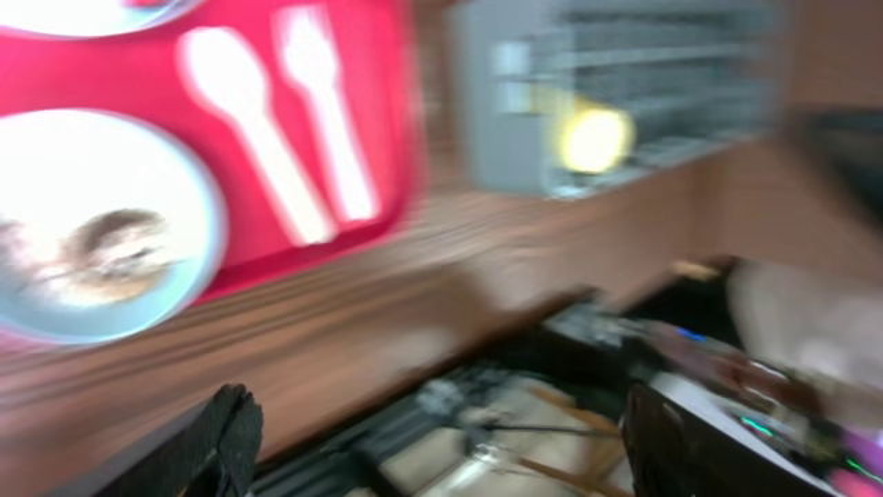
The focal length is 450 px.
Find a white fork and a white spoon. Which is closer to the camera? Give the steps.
White fork: at (308, 53), depth ≈ 31.2 cm
White spoon: at (222, 69), depth ≈ 27.8 cm
Depths: 27.8 < 31.2
Closer to the camera: white spoon
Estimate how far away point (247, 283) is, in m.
0.32
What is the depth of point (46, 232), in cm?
24.4
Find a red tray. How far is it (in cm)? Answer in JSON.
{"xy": [112, 73], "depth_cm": 25.3}
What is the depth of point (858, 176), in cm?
19.7
